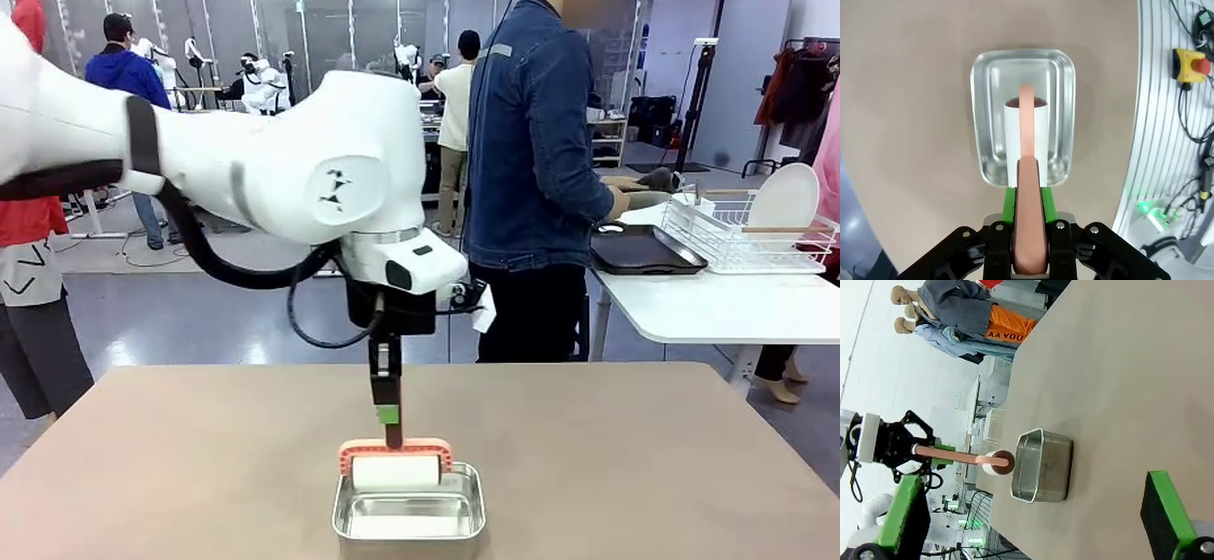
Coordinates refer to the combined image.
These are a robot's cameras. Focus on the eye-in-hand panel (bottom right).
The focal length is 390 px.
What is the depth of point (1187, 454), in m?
0.346
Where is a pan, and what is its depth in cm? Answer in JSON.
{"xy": [1043, 464], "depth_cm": 59.6}
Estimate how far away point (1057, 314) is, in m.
0.909
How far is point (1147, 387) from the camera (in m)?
0.446
